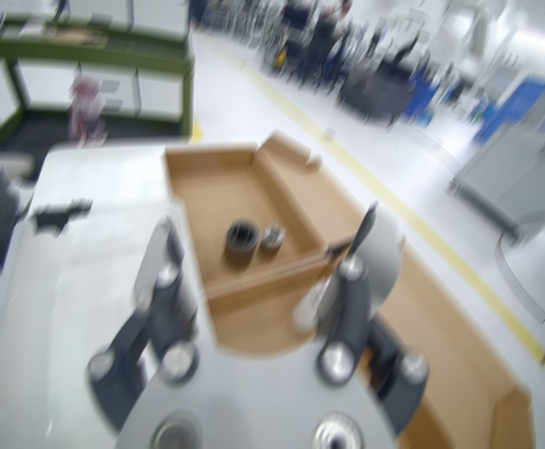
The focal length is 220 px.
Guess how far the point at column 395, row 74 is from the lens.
Approx. 310 centimeters.

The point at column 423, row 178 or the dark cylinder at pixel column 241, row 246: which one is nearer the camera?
The dark cylinder at pixel column 241, row 246.

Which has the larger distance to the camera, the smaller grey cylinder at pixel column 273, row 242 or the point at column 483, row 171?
The point at column 483, row 171.

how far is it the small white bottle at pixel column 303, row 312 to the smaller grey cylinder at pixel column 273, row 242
Approx. 12 centimeters.

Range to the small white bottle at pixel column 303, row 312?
Approx. 30 centimeters.

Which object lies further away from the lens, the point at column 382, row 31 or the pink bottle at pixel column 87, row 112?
The point at column 382, row 31.

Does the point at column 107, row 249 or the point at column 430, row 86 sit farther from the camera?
The point at column 430, row 86.

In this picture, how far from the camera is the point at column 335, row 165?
Approx. 202 centimeters.

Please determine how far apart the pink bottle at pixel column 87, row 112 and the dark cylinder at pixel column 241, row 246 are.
Approx. 83 centimeters.

